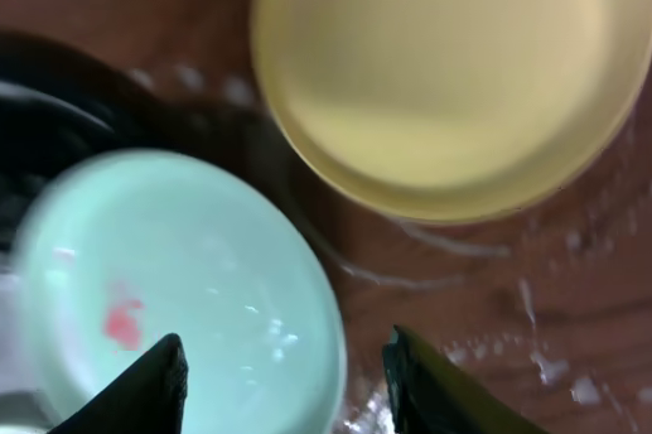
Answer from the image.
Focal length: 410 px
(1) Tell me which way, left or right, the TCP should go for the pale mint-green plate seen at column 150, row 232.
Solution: Relative to the end effector, the pale mint-green plate seen at column 150, row 232 falls on the left.
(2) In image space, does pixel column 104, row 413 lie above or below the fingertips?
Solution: In the frame, pixel column 104, row 413 is below the fingertips.
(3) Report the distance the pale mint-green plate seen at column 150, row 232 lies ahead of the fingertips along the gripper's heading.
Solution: Along where the gripper points, the separation between its tips and the pale mint-green plate seen at column 150, row 232 is 12.3 cm.
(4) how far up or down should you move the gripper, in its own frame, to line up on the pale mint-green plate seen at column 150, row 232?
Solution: For the arm to point straight at the pale mint-green plate seen at column 150, row 232, its up/down shift in gripper coordinates is 3.0 cm down.
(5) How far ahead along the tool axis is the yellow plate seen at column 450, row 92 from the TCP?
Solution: In the gripper's forward direction, the gap from the tips to the yellow plate seen at column 450, row 92 measures 14.8 cm.
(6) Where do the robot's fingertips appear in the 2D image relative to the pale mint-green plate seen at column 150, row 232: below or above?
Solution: The robot's fingertips appear below the pale mint-green plate seen at column 150, row 232 in the 2D image.
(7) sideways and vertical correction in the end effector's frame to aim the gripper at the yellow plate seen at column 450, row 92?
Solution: Aligning the claw with the yellow plate seen at column 450, row 92 in the gripper's own frame takes 9.1 cm to the right and 4.0 cm up.
